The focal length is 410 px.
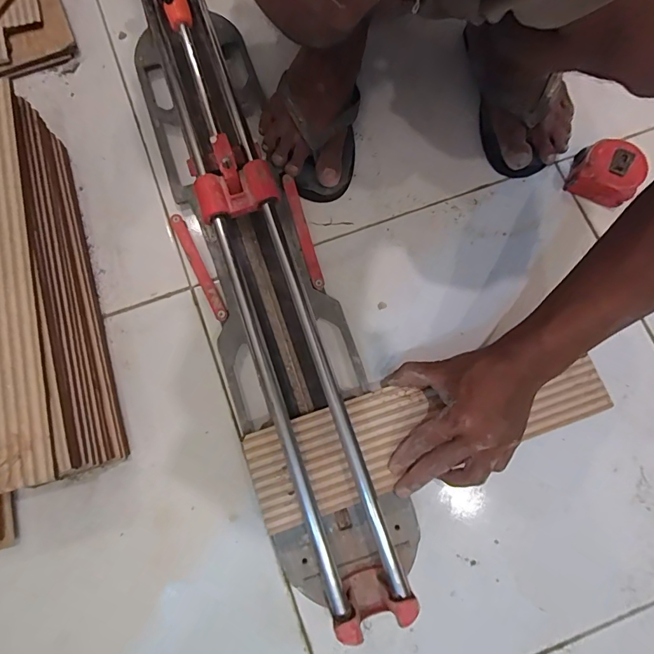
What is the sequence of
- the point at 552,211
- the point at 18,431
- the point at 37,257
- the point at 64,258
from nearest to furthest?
the point at 18,431 < the point at 37,257 < the point at 64,258 < the point at 552,211

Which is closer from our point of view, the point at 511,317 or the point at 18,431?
the point at 18,431

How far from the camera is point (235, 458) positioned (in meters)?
0.46

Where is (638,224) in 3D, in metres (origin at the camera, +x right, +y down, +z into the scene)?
(0.249, -0.084, 0.349)

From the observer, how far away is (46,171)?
0.43 meters

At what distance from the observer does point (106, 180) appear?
1.673 feet

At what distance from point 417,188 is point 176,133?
329mm

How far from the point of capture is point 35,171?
1.314ft

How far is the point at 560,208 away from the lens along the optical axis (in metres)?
0.55

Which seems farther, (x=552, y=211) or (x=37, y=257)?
(x=552, y=211)

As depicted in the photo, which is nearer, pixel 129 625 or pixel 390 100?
pixel 129 625

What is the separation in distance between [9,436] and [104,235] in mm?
267

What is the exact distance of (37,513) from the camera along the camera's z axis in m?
0.42

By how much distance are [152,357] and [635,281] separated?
0.48m

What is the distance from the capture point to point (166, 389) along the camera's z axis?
0.47 m

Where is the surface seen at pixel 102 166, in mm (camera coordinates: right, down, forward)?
(-294, -210, 510)

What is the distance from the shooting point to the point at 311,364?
0.46 metres

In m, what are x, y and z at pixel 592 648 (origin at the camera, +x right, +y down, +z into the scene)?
(0.270, 0.329, 0.454)

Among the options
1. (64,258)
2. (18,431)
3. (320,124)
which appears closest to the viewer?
(18,431)

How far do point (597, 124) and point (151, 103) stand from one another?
612mm

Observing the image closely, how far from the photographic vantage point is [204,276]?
47.2 cm

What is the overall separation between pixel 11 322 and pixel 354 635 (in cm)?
40.1

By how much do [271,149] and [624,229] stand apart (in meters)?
0.38
